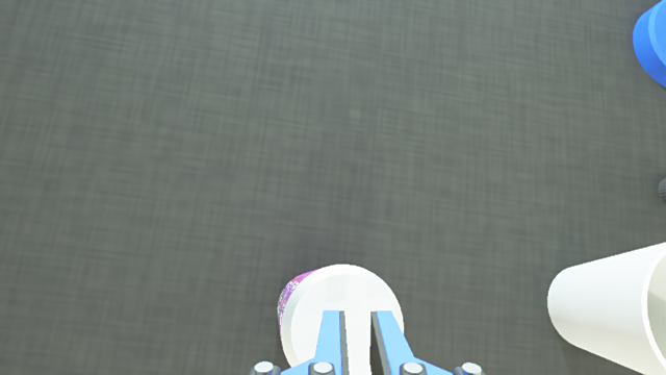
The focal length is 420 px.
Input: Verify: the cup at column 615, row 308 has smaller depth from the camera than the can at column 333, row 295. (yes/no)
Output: no
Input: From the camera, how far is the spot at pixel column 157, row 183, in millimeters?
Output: 309 mm
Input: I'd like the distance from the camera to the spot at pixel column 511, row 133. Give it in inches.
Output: 14.2 in
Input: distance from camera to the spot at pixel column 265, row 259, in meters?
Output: 0.308 m
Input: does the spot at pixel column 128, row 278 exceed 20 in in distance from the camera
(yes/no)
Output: no
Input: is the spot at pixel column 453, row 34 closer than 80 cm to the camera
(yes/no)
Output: yes
